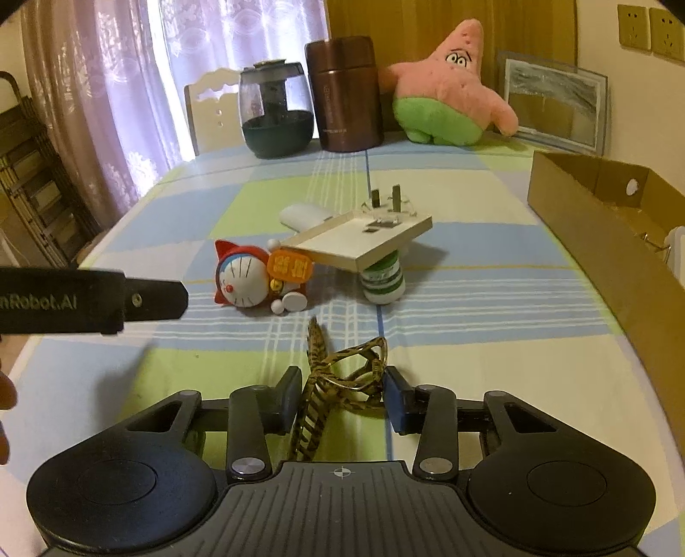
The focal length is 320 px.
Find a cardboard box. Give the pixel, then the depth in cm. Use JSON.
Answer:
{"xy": [600, 253], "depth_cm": 19.1}

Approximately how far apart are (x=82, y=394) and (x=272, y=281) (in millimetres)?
184

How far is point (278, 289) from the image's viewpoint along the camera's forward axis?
0.729 feet

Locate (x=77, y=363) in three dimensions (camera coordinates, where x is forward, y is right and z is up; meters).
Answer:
(0.207, -0.231, -0.059)

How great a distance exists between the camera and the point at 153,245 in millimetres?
333

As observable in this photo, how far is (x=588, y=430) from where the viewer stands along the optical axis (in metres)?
0.130

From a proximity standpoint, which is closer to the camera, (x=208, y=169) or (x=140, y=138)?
(x=208, y=169)

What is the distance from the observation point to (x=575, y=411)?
14.1 centimetres

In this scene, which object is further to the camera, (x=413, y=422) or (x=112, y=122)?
(x=112, y=122)

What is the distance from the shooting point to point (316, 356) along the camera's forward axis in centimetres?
15.6

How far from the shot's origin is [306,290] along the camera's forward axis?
0.236 meters

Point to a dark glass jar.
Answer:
(276, 115)

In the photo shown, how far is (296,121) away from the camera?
1.538ft

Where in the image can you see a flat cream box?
[359, 239]

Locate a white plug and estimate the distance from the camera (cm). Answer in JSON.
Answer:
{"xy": [392, 201], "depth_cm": 29.3}

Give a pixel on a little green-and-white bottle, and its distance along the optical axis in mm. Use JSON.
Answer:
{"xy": [382, 281], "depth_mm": 216}

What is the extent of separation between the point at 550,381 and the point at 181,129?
1.663 metres

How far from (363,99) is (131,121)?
1.483 metres

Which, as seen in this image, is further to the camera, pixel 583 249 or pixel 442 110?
pixel 442 110

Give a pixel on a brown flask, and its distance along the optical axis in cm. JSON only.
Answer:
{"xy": [344, 94], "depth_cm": 42.4}

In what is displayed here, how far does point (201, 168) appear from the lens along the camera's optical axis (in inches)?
20.60

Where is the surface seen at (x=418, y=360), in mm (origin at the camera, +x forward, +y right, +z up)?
(187, 47, -39)

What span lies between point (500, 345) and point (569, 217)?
0.152 m
